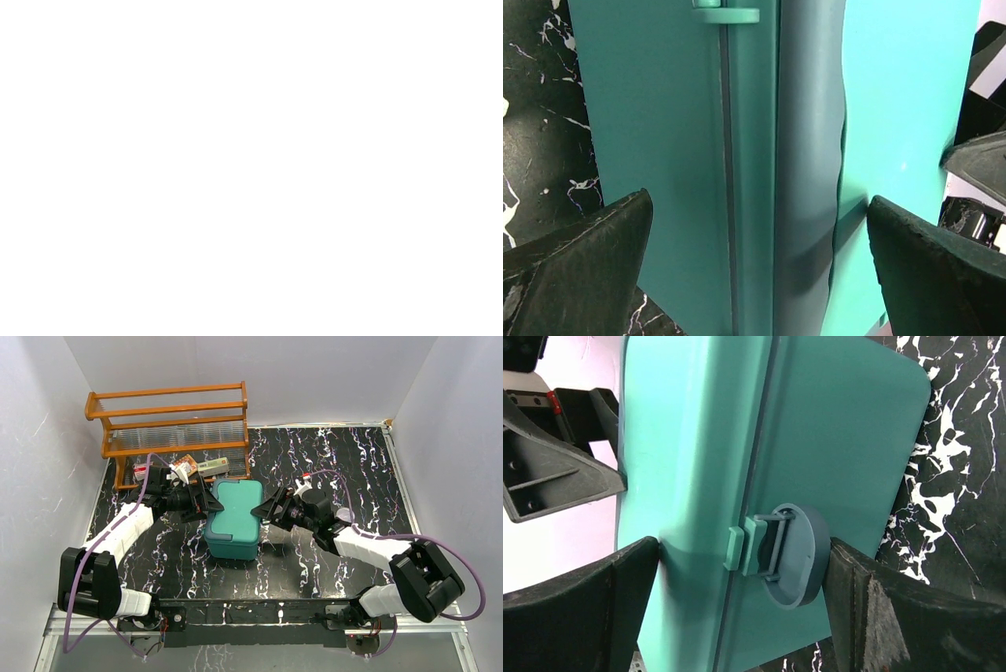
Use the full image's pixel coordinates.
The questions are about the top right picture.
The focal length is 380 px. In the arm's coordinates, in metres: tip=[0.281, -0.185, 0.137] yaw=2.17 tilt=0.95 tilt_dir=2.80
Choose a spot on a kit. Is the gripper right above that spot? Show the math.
Kit: pixel (653, 111)
Going straight down, the gripper lands at: (756, 201)
Error right in the image ≈ -0.021 m
Error up in the image ≈ 0.034 m
Image right, in the arm's axes = (cos(yaw), sin(yaw)) = (cos(2.17), sin(2.17)) = (-0.564, 0.826)
Image up, in the arm's axes = (-sin(yaw), cos(yaw)) = (-0.826, -0.564)
Move = error right × image right + error up × image up = -0.021 × (-0.564, 0.826) + 0.034 × (-0.826, -0.564) = (-0.016, -0.037) m
New position = tip + move = (0.281, -0.185) + (-0.016, -0.037) = (0.265, -0.222) m
Length of the move = √((-0.016)² + (-0.037)²) = 0.040 m
Lined up (within 0.02 m)? 0.040 ≥ 0.02, so no
